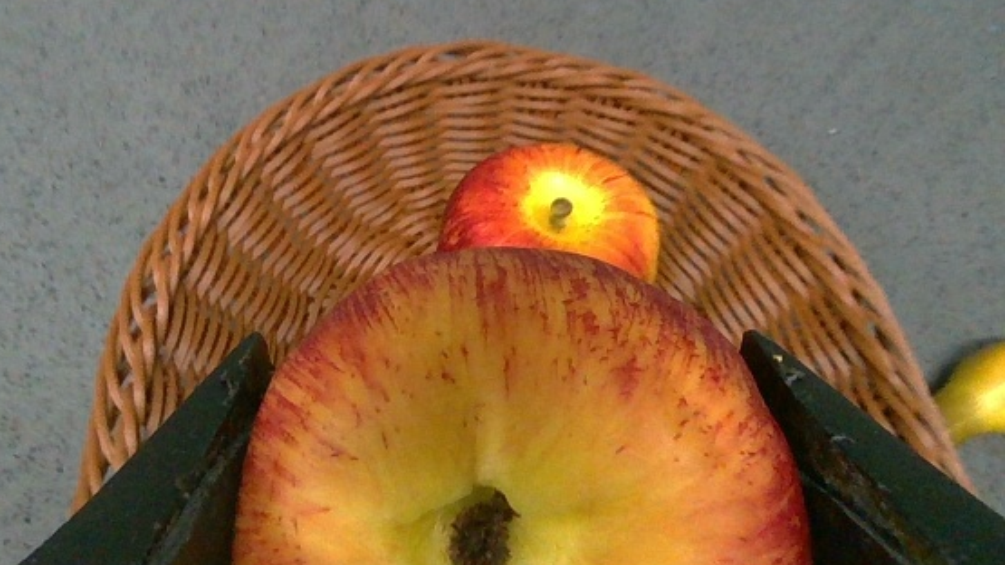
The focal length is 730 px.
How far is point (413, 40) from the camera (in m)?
0.36
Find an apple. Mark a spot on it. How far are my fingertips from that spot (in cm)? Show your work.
Where the fingertips would meet: at (487, 345), depth ~ 10.2 cm
Apple: at (544, 196), depth ~ 22.6 cm
Ahead = object depth - fingertip depth = 22.6 - 10.2 = 12.4 cm
Right of the fingertips ~ 2.8 cm
Down from the fingertips ~ -2.0 cm
Distance = sqrt(ahead**2 + right**2 + down**2) = sqrt(12.4**2 + 2.8**2 + (-2.0)**2) = 12.9 cm
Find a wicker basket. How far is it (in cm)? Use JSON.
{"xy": [330, 191], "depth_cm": 27.1}
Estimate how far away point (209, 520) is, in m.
0.07
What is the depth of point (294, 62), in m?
0.34
